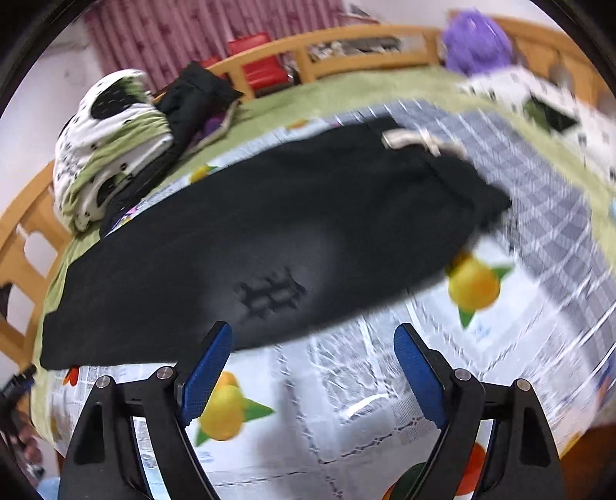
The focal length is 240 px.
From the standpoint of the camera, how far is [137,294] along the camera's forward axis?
260 millimetres

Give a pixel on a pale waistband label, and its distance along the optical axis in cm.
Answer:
(416,140), 27.0 cm

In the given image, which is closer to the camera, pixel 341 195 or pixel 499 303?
pixel 499 303

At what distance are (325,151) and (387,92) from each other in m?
0.490

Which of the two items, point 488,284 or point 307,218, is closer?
point 488,284

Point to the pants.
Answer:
(250,239)

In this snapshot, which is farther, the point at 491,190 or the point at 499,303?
the point at 491,190

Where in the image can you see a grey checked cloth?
(520,173)

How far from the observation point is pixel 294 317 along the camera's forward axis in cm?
19.5

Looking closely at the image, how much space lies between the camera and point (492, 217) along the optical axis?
0.587ft

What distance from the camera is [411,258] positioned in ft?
0.634

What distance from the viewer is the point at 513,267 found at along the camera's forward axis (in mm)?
166

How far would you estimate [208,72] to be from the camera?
53.5 cm

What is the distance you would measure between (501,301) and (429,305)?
69 millimetres

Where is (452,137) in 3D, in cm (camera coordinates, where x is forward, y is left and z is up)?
(30.5, -23.4, 20.7)

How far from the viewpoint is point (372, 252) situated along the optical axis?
8.19 inches

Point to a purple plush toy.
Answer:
(477, 39)

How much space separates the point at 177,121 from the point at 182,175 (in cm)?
20.6

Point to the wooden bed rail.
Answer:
[347, 46]

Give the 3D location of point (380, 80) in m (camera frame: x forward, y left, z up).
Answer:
(0.675, -0.255, 0.683)

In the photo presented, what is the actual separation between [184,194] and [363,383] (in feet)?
1.456

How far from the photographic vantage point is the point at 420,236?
0.657 ft
